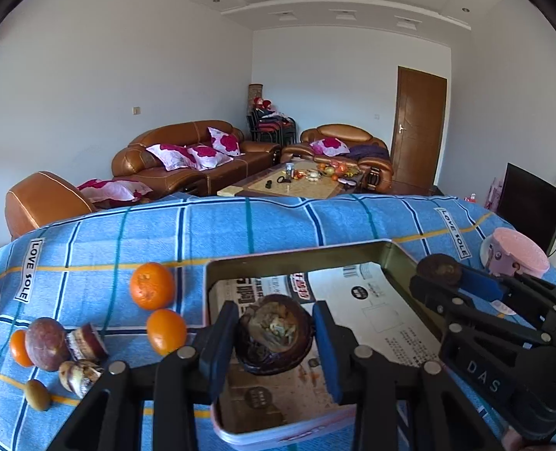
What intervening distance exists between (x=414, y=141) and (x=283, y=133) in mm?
2325

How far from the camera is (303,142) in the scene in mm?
3673

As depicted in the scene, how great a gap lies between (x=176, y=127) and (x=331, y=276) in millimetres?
2791

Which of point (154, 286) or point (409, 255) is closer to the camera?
point (154, 286)

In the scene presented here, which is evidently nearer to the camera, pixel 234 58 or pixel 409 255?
pixel 409 255

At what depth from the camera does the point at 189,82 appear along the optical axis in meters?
2.62

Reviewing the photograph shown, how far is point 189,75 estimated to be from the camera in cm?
259.4

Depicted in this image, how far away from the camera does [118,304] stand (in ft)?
0.64

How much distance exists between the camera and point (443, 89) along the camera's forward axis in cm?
287.9

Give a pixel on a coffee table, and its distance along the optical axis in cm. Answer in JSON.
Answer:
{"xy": [301, 183], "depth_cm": 166.0}

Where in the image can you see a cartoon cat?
(514,252)

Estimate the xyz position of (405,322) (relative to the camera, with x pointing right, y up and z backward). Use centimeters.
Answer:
(12.5, -9.1, -19.2)

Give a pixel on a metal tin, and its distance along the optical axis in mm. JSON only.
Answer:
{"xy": [401, 260], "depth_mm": 228}

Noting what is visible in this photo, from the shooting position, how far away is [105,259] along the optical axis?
21.8 cm

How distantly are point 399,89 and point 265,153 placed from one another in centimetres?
267.4

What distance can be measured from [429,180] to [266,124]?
3.06m

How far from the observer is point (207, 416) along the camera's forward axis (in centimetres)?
11.5

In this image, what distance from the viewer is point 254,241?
258 mm

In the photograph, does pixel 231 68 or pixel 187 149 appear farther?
pixel 231 68

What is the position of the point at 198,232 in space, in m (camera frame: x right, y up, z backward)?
(-0.089, -0.006, -0.254)
